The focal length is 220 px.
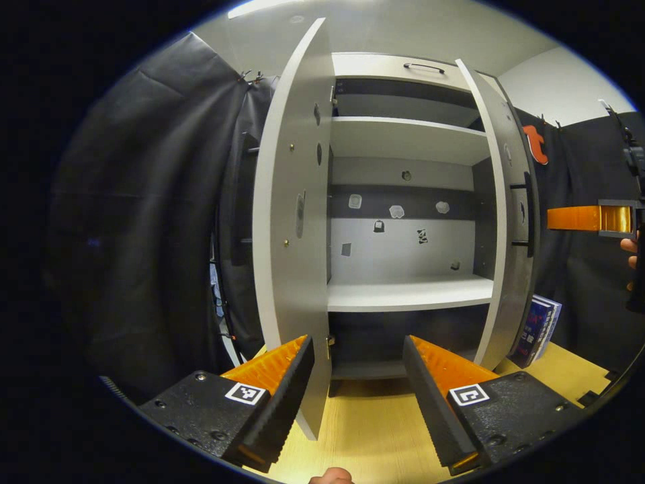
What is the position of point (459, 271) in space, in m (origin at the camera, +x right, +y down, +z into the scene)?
(0.465, 0.117, 0.620)

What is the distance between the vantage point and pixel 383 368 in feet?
1.260

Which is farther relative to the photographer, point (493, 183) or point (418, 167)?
point (418, 167)

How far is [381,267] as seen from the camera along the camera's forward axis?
2.174 feet

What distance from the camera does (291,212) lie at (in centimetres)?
19.1

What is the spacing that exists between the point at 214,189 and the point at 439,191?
2.532 ft

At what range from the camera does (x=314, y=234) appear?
0.283 metres

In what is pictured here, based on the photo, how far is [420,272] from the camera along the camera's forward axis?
2.109 feet

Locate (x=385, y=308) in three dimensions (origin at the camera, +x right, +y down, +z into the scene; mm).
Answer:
(113, 142, 368)

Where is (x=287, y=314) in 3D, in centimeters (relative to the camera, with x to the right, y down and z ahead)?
(-3.2, 6.9, 17.3)

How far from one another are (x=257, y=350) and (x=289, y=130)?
91.4cm

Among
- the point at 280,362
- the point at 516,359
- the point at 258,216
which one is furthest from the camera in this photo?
the point at 516,359

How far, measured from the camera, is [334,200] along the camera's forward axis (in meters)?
0.672

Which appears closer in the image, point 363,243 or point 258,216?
point 258,216

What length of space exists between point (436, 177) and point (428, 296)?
0.462 metres

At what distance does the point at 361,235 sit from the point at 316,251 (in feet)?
1.282

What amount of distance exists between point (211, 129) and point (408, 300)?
2.828 ft

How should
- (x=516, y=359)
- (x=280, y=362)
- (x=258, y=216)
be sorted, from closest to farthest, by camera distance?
1. (x=280, y=362)
2. (x=258, y=216)
3. (x=516, y=359)

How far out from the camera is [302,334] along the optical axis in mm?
206

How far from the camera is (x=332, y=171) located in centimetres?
66.5

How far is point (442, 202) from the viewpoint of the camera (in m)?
0.614

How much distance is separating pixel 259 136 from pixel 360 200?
1.722 ft

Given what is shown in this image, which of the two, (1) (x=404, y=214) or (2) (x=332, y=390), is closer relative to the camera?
(2) (x=332, y=390)
